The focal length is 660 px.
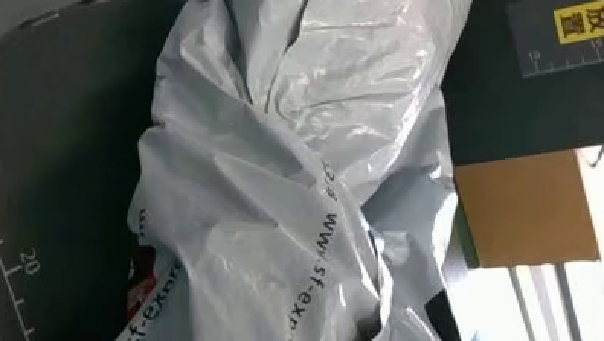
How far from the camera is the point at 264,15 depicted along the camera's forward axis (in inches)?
9.31

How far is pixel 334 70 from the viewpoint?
0.257 m

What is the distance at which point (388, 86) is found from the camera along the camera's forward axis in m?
0.267

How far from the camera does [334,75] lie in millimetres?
258

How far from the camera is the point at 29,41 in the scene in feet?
0.767

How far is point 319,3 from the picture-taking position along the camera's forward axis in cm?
24.4
